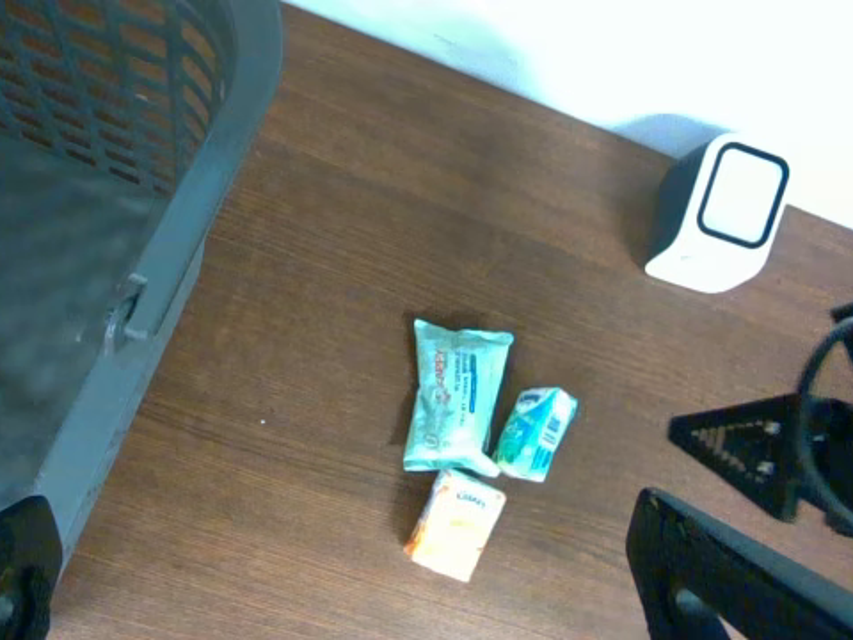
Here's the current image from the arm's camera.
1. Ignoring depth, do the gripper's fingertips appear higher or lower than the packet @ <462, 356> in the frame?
Lower.
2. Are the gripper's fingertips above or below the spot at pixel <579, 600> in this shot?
Above.
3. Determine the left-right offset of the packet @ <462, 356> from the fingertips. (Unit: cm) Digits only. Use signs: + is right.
+9.7
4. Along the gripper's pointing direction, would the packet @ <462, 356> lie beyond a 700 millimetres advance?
No.
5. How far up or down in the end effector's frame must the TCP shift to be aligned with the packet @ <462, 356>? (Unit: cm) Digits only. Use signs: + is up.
-17.0
